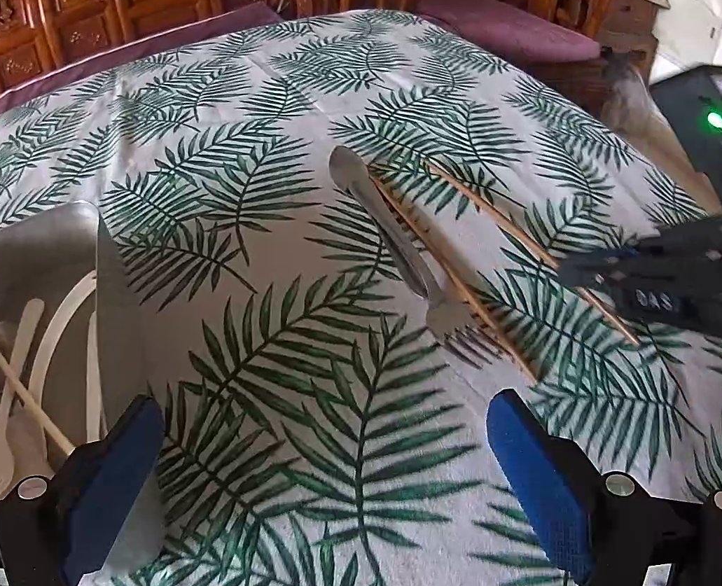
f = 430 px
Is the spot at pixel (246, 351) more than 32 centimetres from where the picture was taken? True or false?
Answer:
false
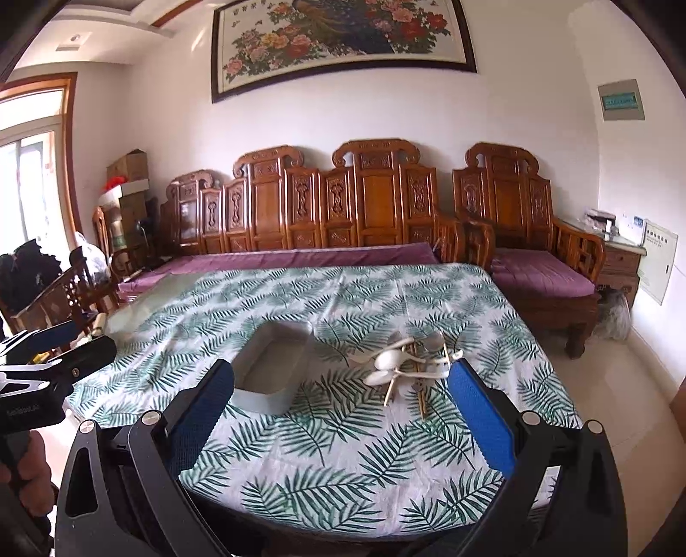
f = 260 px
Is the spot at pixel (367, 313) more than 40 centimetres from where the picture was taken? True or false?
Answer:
true
